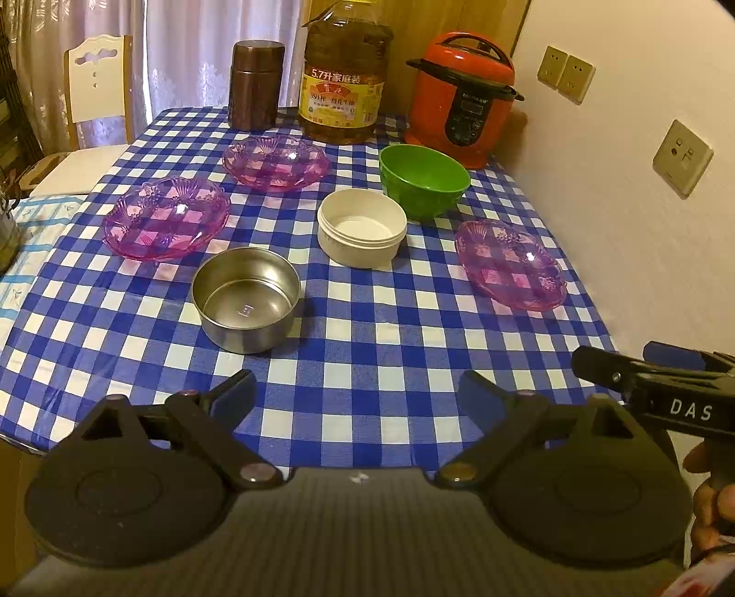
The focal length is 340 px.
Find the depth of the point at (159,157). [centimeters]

54.6

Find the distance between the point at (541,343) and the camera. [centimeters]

41.1

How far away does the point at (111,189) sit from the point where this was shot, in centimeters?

46.1

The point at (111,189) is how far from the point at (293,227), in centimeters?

34.5

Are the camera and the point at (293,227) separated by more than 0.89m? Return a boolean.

false

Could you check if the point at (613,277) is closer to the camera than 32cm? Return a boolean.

false

